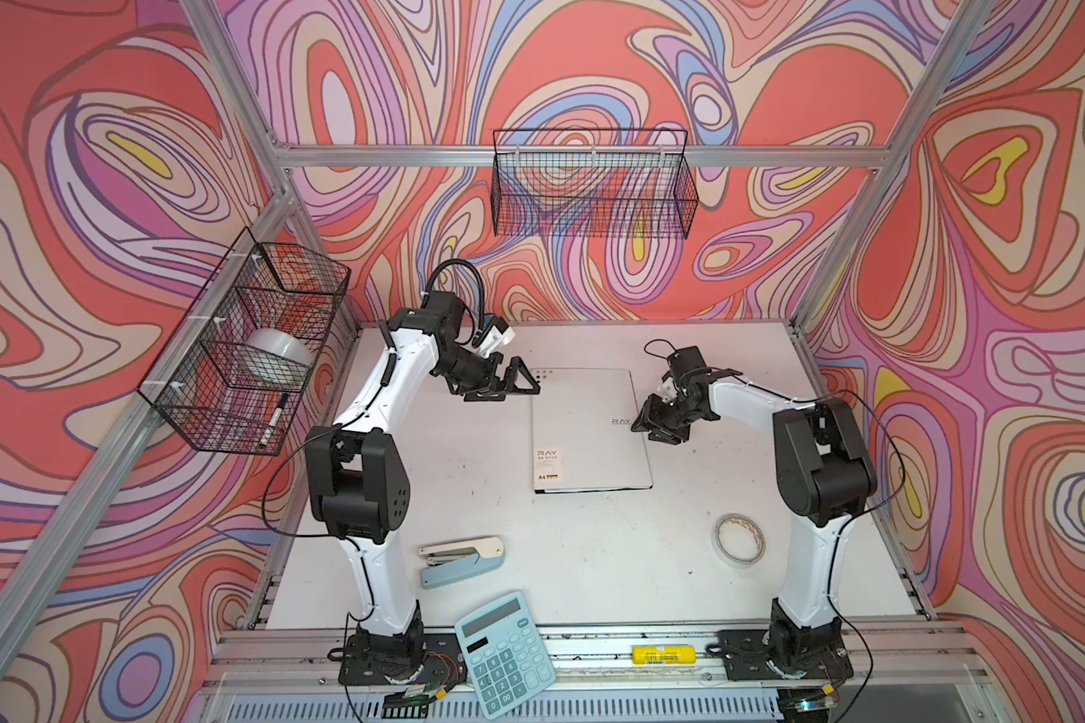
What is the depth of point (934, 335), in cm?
82.6
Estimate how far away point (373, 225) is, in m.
1.055
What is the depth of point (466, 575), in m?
0.816
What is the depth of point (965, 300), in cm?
76.6
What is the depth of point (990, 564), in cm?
72.6
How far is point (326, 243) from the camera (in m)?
1.076
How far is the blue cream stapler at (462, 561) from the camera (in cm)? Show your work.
Opposite edges: (422, 567), (503, 555)
Actual size ≈ 14.6 cm
Size in the image = √((503 - 422)² + (567 - 555)²) = 82 px
Focal length ≈ 470 px
Distance from the camera = focal length × actual size / size in the image = 470 × 14.6 / 82 = 83.7 cm
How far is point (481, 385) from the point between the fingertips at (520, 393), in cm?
10.5
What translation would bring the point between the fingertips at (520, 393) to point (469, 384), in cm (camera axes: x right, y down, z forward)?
-7.7, -2.0, -8.2
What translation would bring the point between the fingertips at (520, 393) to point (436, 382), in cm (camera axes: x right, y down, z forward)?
-11.7, -2.5, -14.1
